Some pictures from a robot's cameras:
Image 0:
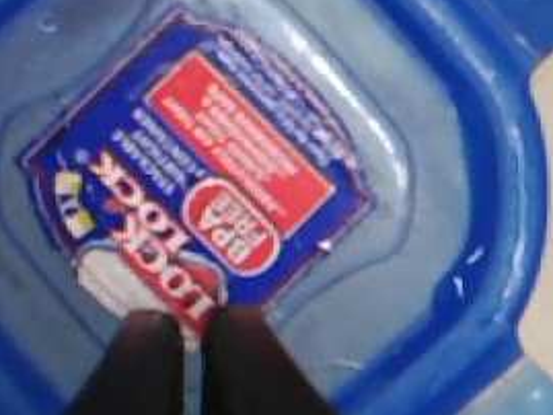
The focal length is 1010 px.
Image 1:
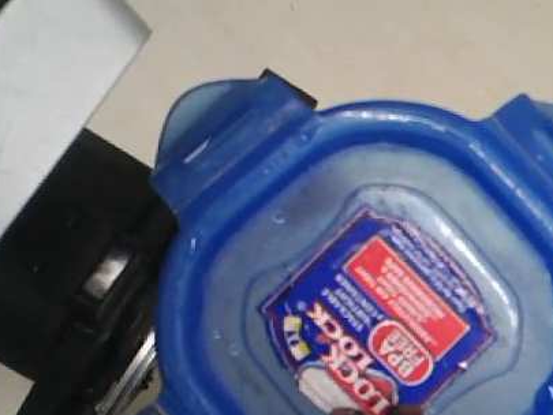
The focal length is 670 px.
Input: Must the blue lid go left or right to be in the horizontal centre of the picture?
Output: Left.
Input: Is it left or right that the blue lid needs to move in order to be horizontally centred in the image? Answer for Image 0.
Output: Right.
